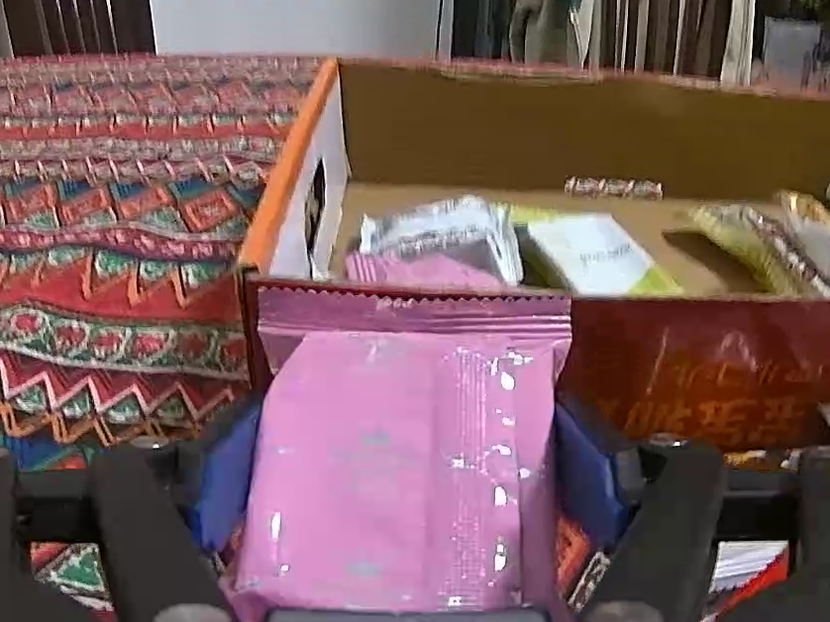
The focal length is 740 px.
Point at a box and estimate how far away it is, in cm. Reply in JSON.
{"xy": [738, 367], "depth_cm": 19.4}
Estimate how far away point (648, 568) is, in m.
0.069
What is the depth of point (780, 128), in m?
0.394
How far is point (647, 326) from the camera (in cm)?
18.6
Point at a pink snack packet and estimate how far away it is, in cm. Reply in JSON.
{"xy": [402, 479], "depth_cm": 12.4}
